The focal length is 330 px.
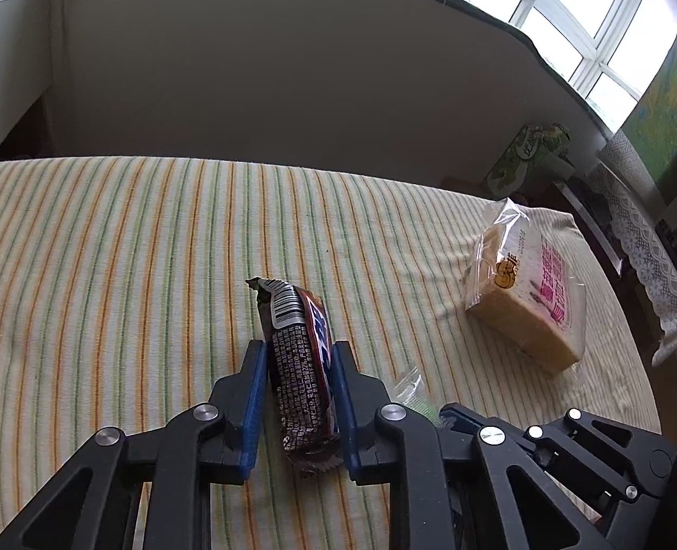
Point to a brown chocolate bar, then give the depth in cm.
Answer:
(300, 365), 10.7 cm

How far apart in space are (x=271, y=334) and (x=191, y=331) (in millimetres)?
37

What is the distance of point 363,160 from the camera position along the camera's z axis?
2.352 feet

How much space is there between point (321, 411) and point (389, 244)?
122 millimetres

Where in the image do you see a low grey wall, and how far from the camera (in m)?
(279, 88), 0.519 m

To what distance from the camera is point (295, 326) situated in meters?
0.112

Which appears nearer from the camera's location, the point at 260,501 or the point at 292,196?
the point at 260,501

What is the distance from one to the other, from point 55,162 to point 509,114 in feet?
2.926

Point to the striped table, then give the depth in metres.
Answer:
[93,285], 0.114 metres

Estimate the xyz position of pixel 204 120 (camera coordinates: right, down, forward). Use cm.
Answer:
(-24.5, -29.2, 53.0)

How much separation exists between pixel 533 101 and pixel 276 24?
0.653 meters

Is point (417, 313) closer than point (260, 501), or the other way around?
point (260, 501)

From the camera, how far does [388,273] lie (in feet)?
0.609

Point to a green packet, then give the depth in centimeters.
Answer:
(532, 152), 71.7 centimeters

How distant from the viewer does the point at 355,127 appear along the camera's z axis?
0.635m

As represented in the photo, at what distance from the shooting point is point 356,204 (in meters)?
0.207

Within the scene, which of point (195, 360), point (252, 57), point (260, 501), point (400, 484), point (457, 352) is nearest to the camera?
point (400, 484)

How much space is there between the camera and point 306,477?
0.357 feet

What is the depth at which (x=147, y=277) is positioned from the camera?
0.128 metres

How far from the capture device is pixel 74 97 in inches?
15.45

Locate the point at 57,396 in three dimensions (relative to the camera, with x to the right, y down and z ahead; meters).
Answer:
(-0.104, 0.048, 0.084)
